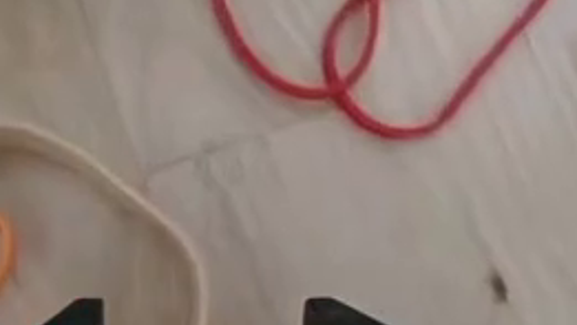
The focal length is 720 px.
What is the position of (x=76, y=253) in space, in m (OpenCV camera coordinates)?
(-0.041, 0.018, 0.134)

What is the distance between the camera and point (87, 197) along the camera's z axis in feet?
0.449

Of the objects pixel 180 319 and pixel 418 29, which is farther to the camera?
pixel 418 29

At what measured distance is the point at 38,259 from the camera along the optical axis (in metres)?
0.132

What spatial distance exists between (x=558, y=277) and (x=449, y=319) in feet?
0.079

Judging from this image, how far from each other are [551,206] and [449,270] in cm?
2.5

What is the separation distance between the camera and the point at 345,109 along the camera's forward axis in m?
0.152

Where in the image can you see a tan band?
[1, 299]

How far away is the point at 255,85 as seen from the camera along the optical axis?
150 millimetres

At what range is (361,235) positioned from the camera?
14.9 cm

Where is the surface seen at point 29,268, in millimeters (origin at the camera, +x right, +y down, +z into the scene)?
(-50, 21, 131)

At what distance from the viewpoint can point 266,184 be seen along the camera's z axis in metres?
0.146

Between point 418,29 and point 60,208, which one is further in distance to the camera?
point 418,29

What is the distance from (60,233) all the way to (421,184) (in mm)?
73

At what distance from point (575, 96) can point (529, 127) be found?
0.041 feet

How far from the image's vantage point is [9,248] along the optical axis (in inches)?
5.12

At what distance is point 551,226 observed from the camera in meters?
0.158
